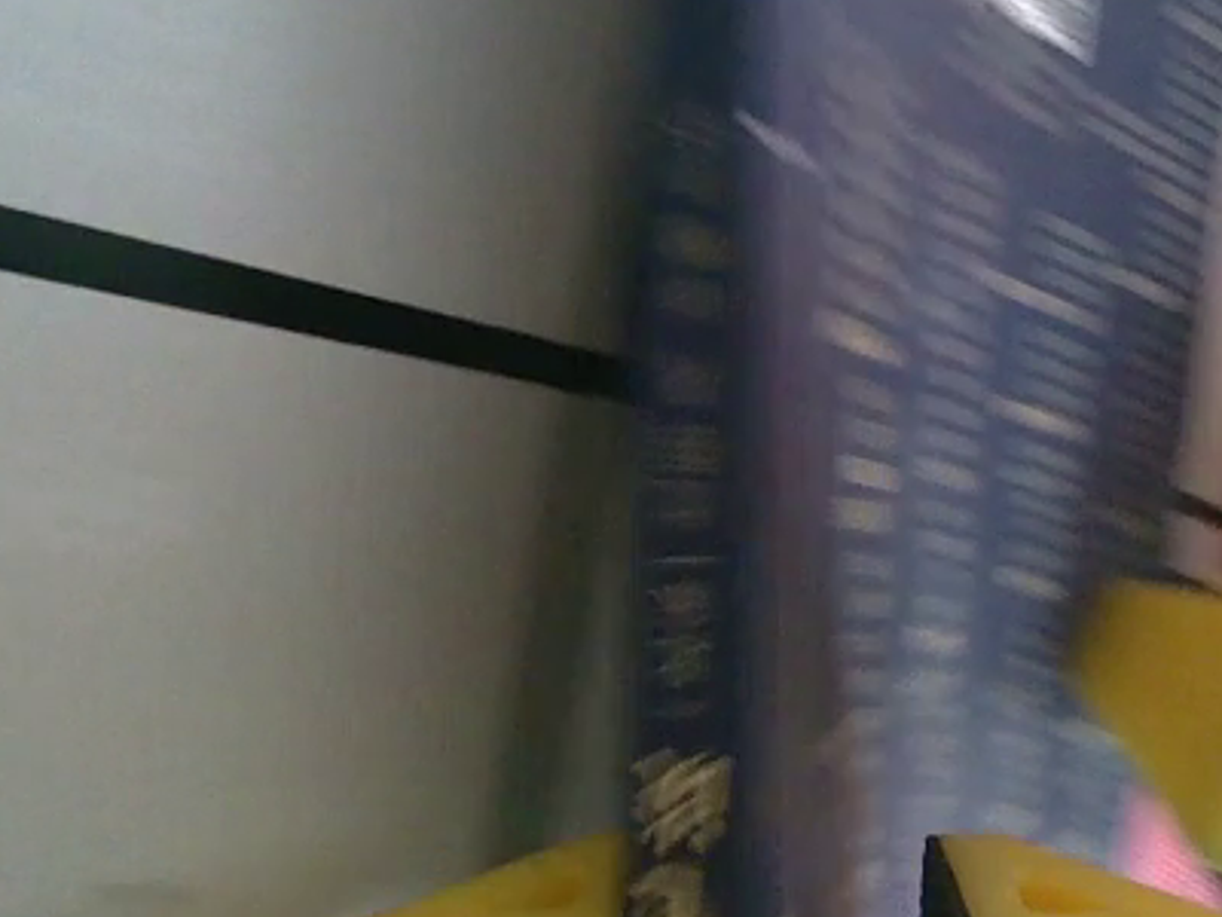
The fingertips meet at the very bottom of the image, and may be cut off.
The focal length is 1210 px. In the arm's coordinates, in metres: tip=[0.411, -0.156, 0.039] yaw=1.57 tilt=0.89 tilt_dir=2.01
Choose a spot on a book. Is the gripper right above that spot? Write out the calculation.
Book: pixel (960, 32)
Spot straight below the gripper: (568, 790)
Gap right in the image ≈ 0.043 m
Gap up in the image ≈ 0.073 m
Image right, in the arm's axes = (cos(yaw), sin(yaw)) = (cos(1.57), sin(1.57)) = (0.001, 1.000)
Image up, in the arm's axes = (-sin(yaw), cos(yaw)) = (-1.000, 0.001)
Move = gap right · image right + gap up · image up = 0.043 · (0.001, 1.000) + 0.073 · (-1.000, 0.001) = (-0.073, 0.043) m
New position = tip + move = (0.411, -0.156) + (-0.073, 0.043) = (0.338, -0.113) m
Distance to move = √((-0.073)² + 0.043²) = 0.085 m
Lined up (within 0.02 m)? 0.085 ≥ 0.02, so no
